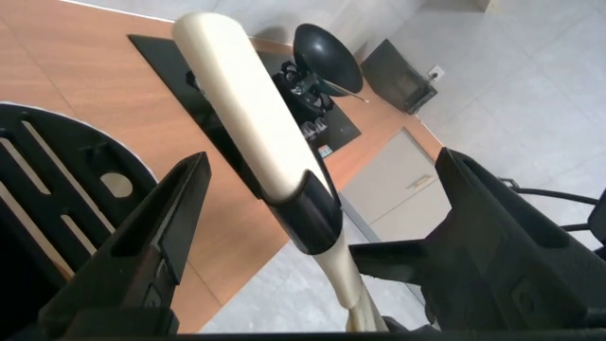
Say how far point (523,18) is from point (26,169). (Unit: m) about 1.97 m
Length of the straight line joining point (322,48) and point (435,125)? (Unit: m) about 1.09 m
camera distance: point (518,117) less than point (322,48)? no
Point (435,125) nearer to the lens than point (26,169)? no
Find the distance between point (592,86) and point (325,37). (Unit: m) about 1.38 m
